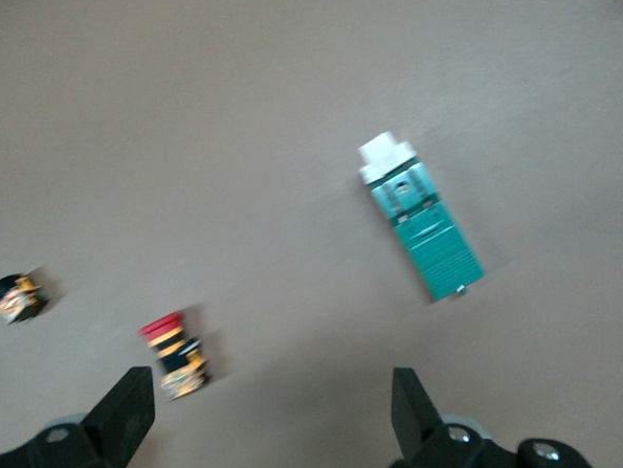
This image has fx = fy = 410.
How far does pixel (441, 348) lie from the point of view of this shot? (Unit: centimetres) 34.4 centimetres
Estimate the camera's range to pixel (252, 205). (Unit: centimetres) 37.9 centimetres
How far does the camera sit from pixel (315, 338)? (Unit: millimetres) 368 millimetres
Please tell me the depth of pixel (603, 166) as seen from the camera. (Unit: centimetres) 31.6 centimetres
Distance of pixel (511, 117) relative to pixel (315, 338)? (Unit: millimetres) 250 millimetres
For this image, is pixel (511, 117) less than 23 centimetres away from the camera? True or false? false
